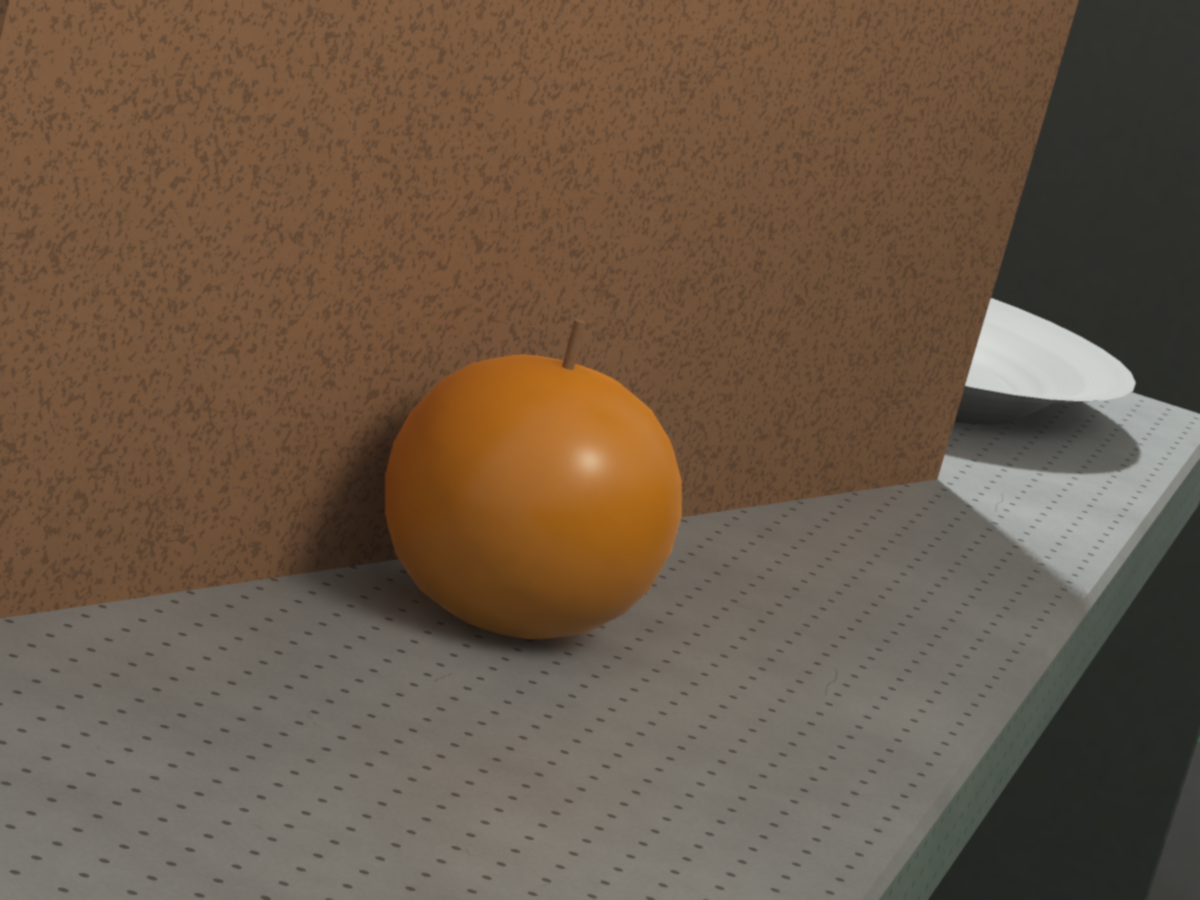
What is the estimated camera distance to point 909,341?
1.029 metres

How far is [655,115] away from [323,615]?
0.145 metres

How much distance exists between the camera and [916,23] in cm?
97.3

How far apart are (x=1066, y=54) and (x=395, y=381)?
25.36 inches

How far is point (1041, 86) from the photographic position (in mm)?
1038

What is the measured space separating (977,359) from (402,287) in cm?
39.6

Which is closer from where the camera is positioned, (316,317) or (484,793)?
(484,793)

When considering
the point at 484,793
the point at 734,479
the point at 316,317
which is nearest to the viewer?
the point at 484,793

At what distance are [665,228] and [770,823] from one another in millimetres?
187

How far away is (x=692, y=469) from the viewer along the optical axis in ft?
3.157

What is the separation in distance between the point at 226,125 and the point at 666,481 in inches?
4.82

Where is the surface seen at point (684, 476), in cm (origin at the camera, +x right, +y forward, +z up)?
(2.0, 96.0, -0.6)

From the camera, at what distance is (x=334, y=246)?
0.813 meters

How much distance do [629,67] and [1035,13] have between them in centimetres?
17.8

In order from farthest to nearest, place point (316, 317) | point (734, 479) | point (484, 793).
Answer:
point (734, 479) > point (316, 317) > point (484, 793)

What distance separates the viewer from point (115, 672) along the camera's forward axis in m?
0.756

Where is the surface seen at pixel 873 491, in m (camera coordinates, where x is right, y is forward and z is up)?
(0.070, 1.039, -0.011)

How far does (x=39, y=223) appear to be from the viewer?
737 mm

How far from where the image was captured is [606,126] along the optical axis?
2.883 ft

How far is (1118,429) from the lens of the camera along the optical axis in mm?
1186

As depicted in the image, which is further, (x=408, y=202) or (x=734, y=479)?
(x=734, y=479)

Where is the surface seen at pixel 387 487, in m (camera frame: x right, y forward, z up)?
(-0.044, 0.832, -0.008)
